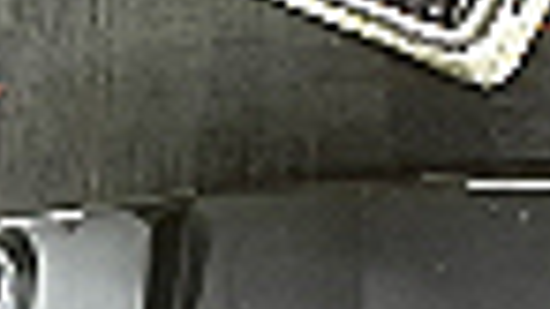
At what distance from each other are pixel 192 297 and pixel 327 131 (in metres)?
0.293

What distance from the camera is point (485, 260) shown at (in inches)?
17.31

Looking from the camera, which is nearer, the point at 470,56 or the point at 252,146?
the point at 470,56

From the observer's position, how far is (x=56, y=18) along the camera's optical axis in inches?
39.38

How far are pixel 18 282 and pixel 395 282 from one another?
34.7 centimetres

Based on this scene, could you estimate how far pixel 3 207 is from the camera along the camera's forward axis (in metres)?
1.006

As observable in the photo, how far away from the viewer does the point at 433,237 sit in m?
0.460

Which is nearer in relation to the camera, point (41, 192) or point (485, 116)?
point (485, 116)

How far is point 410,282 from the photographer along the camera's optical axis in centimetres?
46.6

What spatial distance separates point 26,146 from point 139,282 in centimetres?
53.0

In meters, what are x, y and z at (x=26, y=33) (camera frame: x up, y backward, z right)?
(0.192, -1.025, -0.395)

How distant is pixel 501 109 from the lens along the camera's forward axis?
27.66 inches

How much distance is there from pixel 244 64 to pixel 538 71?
1.157 feet

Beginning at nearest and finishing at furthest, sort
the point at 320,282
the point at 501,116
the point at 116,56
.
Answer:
the point at 320,282
the point at 501,116
the point at 116,56

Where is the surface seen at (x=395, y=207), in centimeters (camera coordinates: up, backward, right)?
(-3.7, -47.4, 8.5)

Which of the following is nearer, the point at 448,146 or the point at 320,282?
the point at 320,282

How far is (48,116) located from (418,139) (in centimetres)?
55.9

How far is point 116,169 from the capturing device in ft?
3.017

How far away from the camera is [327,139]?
787mm

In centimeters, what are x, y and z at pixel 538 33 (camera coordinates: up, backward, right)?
(12.8, -69.3, 27.9)

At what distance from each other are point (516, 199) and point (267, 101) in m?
0.436

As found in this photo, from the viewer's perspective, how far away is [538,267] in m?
0.423

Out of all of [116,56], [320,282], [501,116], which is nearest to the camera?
[320,282]
